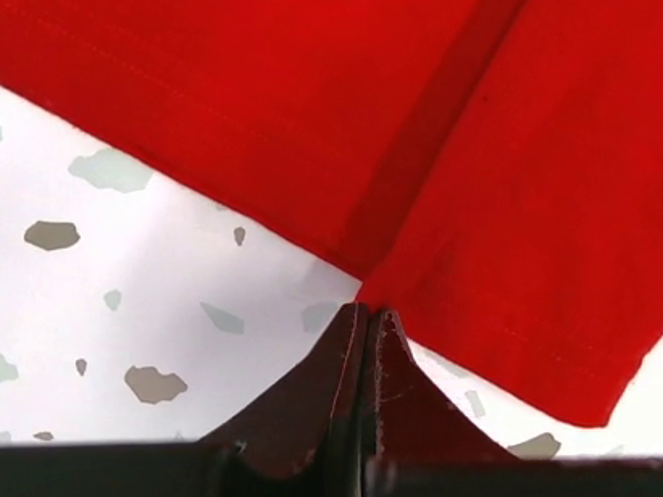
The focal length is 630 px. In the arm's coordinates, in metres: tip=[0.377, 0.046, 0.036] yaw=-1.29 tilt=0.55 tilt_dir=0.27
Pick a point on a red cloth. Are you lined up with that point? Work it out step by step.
Red cloth: at (510, 68)
Where the gripper would land: (371, 282)
Gap right in the picture ≈ 0.034 m
Gap up in the picture ≈ 0.056 m
Picture right, in the arm's axes = (cos(yaw), sin(yaw)) = (cos(-1.29), sin(-1.29)) = (0.277, -0.961)
Picture up, in the arm's axes = (-sin(yaw), cos(yaw)) = (0.961, 0.277)
Move = gap right × picture right + gap up × picture up = 0.034 × (0.277, -0.961) + 0.056 × (0.961, 0.277) = (0.063, -0.017) m
New position = tip + move = (0.377, 0.046) + (0.063, -0.017) = (0.440, 0.029) m
Length of the move = √(0.063² + (-0.017)²) = 0.065 m
Lined up (within 0.02 m)? 0.065 ≥ 0.02, so no
